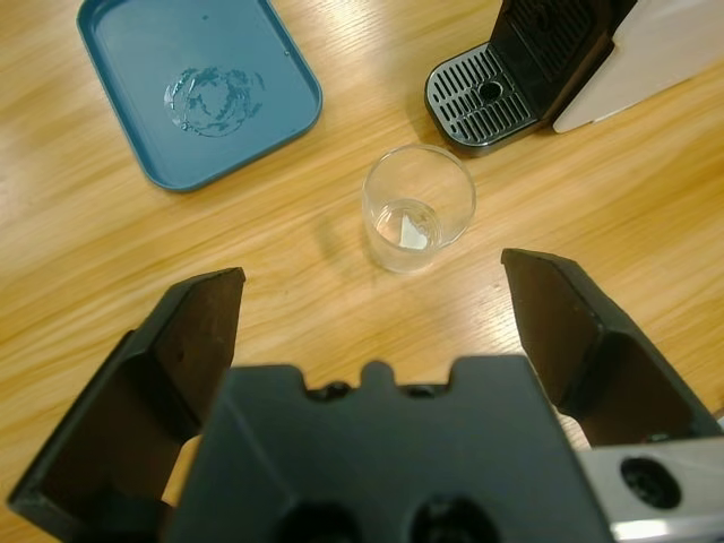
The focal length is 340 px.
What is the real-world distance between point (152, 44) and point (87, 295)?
0.793 feet

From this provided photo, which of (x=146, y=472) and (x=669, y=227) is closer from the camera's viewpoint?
(x=146, y=472)

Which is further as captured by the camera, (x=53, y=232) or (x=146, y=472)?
(x=53, y=232)

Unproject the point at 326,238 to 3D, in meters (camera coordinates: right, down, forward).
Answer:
(-0.038, -0.048, 0.291)

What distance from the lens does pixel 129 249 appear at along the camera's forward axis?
0.945 feet

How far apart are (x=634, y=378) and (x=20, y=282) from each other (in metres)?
0.417

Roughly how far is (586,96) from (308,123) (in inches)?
8.70

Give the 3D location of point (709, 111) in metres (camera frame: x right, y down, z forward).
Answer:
(0.326, -0.174, 0.307)

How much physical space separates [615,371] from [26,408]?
0.400 m

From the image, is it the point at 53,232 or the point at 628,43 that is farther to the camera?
the point at 53,232

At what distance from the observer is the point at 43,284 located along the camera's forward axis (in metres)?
0.283

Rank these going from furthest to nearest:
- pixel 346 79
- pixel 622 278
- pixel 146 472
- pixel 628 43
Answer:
pixel 346 79, pixel 622 278, pixel 628 43, pixel 146 472

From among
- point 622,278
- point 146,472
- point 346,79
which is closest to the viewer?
point 146,472

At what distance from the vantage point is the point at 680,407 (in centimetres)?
5.9

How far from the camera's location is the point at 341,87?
1.014 ft

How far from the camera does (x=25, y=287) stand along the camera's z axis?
11.13 inches

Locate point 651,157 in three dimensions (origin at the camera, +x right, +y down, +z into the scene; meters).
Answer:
(0.256, -0.123, 0.301)

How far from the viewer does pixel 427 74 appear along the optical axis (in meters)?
0.311

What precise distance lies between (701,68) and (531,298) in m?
0.385

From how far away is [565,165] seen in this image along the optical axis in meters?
0.300

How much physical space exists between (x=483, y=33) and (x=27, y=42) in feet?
1.479

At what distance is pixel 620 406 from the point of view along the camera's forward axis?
7.3cm

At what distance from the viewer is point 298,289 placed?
28.6 cm
